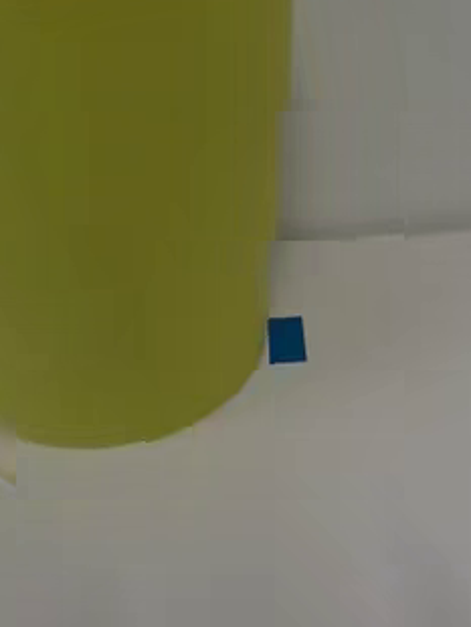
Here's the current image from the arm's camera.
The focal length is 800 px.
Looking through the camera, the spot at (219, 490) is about 33.4 cm away.
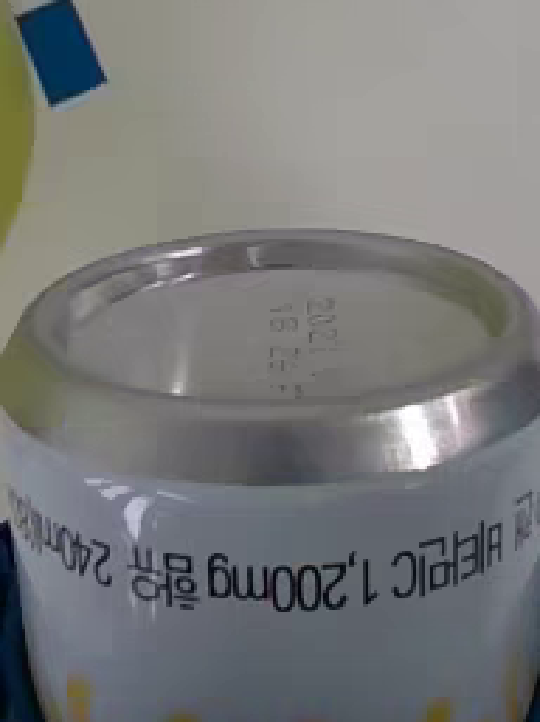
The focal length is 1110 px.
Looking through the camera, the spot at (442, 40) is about 30.2 cm away.
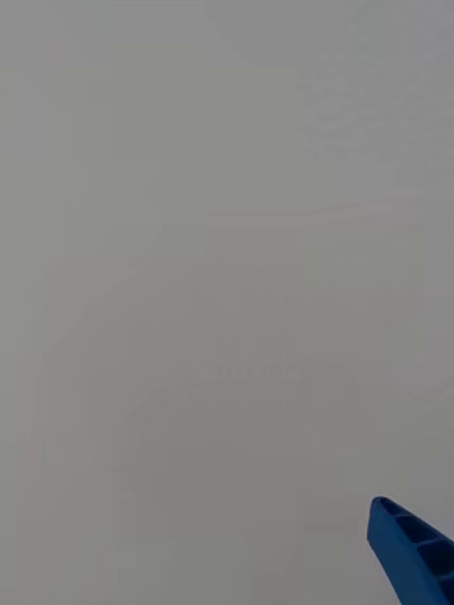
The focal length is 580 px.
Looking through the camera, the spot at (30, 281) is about 28.2 cm away.
